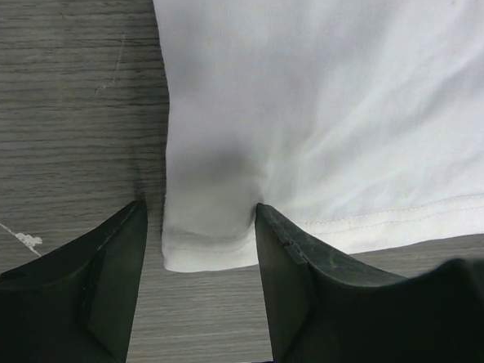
The cloth near (360, 80), left or right of the fingertips, and how much in centimeters? A rough figure will do. Answer in a sentence.
Answer:
The lateral offset of the cloth near (360, 80) from the gripper fingertips is 6 centimetres to the right.
